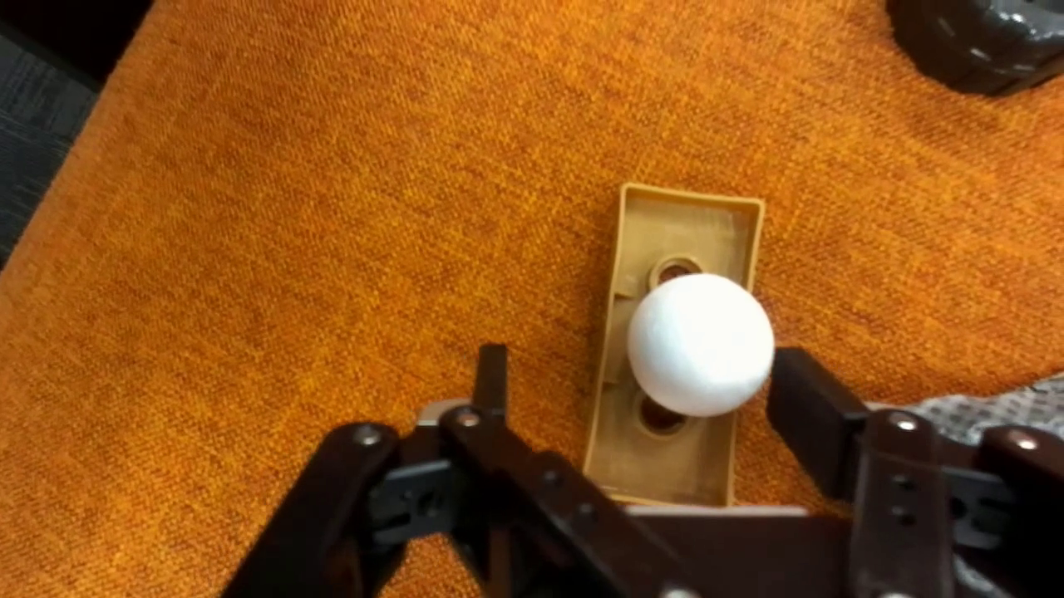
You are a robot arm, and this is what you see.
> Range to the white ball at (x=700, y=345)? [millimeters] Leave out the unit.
150
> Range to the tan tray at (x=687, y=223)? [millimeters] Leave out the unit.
186
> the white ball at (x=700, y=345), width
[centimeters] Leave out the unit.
3.7
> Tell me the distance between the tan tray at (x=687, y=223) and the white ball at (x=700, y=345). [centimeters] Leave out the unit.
5.1
